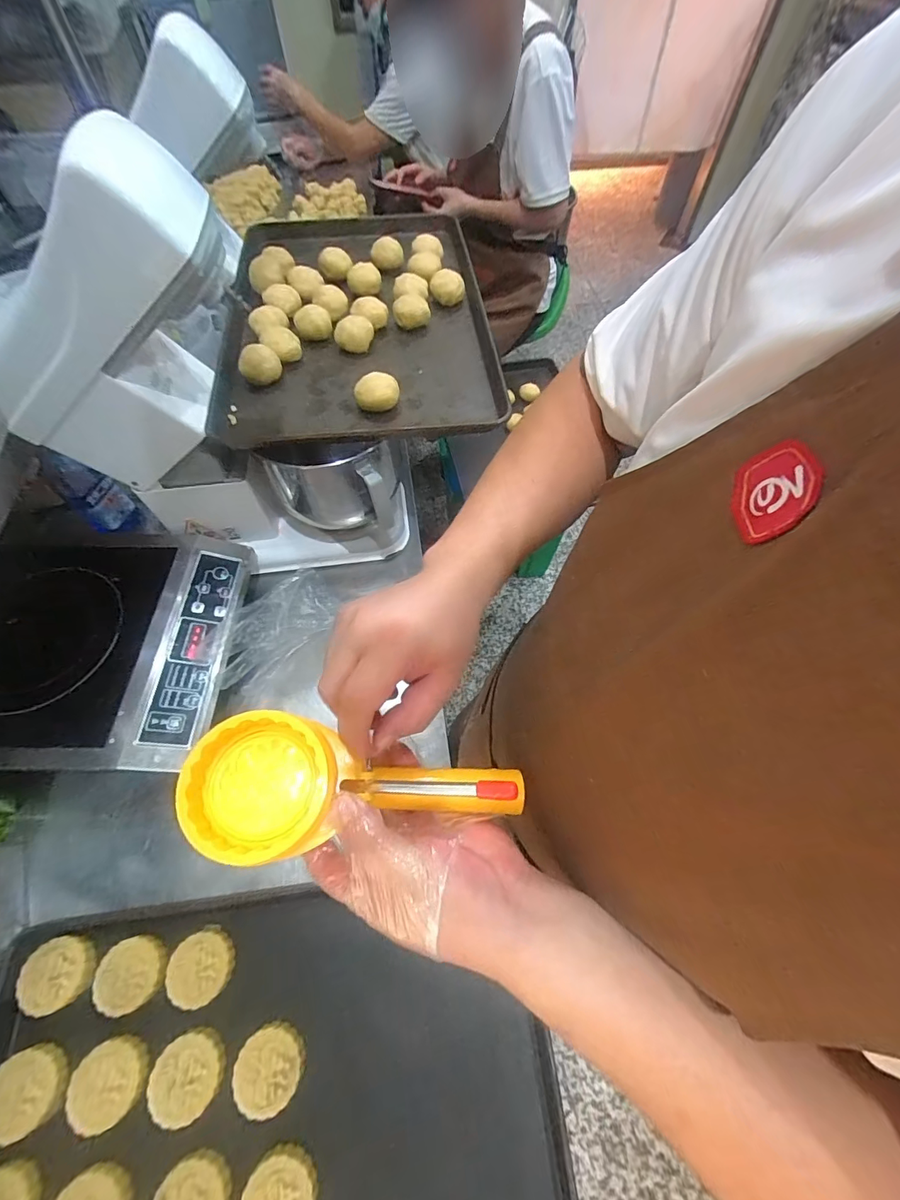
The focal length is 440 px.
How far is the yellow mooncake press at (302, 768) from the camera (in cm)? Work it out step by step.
Edge pixels: (184, 837), (519, 772)
True span ≈ 20.7 cm
Span in the image = √((519 − 184)² + (837 − 772)²) = 341 px
Depth = focal length × true span ÷ span in the image = 440 × 20.7 ÷ 341 = 26.7 cm
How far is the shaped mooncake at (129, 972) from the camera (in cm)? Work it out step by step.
Edge pixels: (128, 938), (128, 1015)
True span ≈ 8.8 cm
Span in the image = 1015 − 938 = 77 px
Depth = focal length × true span ÷ span in the image = 440 × 8.8 ÷ 77 = 50.3 cm
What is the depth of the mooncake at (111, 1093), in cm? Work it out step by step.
Edge pixels: (140, 1041), (72, 1131)
True span ≈ 11.8 cm
Span in the image = √((140 − 72)² + (1131 − 1041)²) = 113 px
Depth = focal length × true span ÷ span in the image = 440 × 11.8 ÷ 113 = 45.9 cm
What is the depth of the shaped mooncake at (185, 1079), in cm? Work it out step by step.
Edge pixels: (216, 1034), (154, 1123)
True span ≈ 11.4 cm
Span in the image = √((216 − 154)² + (1123 − 1034)²) = 108 px
Depth = focal length × true span ÷ span in the image = 440 × 11.4 ÷ 108 = 46.4 cm
